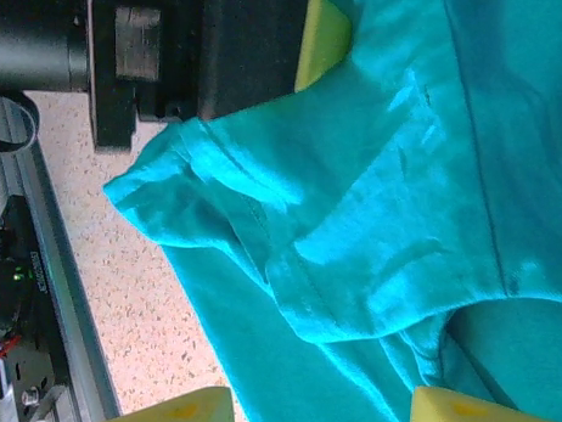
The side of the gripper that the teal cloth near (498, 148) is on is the right.
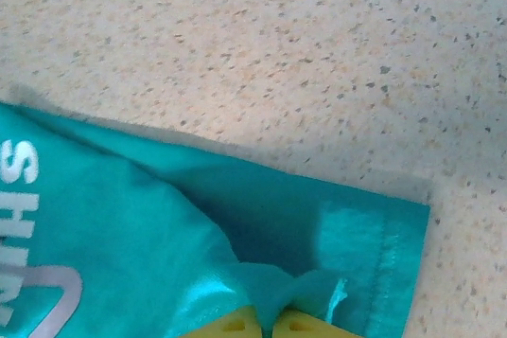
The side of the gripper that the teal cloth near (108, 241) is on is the left.
